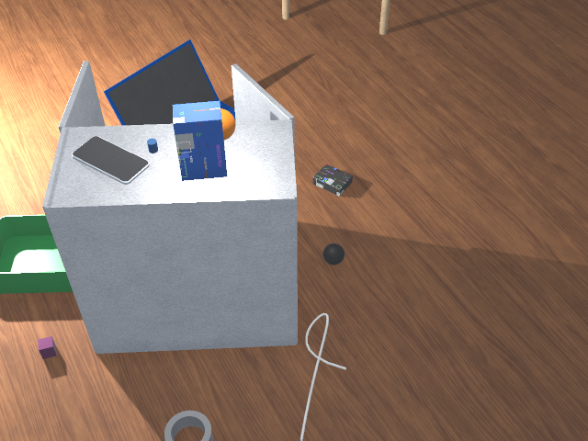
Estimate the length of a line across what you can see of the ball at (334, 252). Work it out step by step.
Real span ≈ 6.0 cm
Edge pixels: (326, 261), (341, 246)
Span in pixels = √((341 - 326)² + (261 - 246)²) = 21 px
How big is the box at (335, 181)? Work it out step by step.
Real span ≈ 10.2 cm
Edge pixels: (318, 173), (348, 187)
Span in pixels = √((348 - 318)² + (187 - 173)²) = 33 px
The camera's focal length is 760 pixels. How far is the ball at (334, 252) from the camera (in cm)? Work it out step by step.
Distance = focal length × real span / span in pixels = 760 × 6.0 / 21 = 217.1 cm
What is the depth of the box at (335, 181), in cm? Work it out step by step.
Distance = focal length × real span / span in pixels = 760 × 10.2 / 33 = 234.9 cm
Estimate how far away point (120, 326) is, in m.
1.819
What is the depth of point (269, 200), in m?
1.527
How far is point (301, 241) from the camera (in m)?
2.149
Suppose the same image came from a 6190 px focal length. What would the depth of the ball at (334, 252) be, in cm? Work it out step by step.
Distance = focal length × real span / span in pixels = 6190 × 6.0 / 21 = 1768.6 cm
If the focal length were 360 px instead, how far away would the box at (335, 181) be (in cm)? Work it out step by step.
Distance = focal length × real span / span in pixels = 360 × 10.2 / 33 = 111.3 cm
